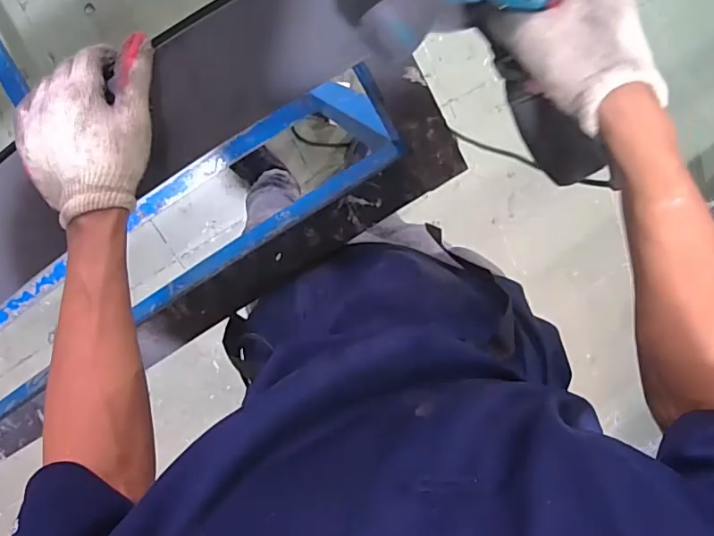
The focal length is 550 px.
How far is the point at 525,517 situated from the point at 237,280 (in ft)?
1.313

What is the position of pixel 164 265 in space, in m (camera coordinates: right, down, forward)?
(-0.478, -0.003, 1.310)

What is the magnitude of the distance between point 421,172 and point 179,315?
0.289 metres

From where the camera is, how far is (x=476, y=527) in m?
0.200

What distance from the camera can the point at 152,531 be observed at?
22.3cm

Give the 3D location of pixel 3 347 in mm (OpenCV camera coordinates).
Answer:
(-979, 227, 1287)

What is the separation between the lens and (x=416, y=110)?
1.722ft

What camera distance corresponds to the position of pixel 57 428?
1.095 ft

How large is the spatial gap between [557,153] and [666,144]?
0.152 meters

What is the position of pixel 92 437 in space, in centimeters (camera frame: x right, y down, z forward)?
(-18.1, 11.7, 33.4)

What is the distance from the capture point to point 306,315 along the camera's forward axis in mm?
485

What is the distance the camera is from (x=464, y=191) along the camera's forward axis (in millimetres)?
1478

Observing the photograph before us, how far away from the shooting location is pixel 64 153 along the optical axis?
1.211 ft

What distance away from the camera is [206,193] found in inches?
51.58

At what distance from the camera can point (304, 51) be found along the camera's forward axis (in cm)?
42.8
